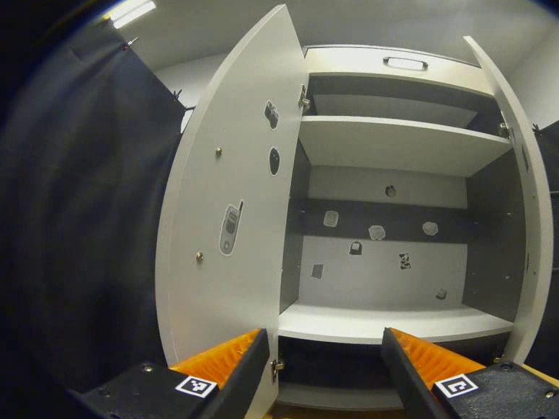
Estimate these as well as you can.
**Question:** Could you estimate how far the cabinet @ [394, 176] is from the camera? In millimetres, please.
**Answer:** 616 millimetres

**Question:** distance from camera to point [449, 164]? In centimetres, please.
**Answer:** 49.1 centimetres

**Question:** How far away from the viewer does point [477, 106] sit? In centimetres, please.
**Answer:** 38.8 centimetres

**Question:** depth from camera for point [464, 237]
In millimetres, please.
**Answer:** 514 millimetres

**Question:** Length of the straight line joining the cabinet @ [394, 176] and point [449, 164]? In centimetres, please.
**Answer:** 17.3 centimetres

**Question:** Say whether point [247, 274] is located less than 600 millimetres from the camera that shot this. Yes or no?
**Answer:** yes

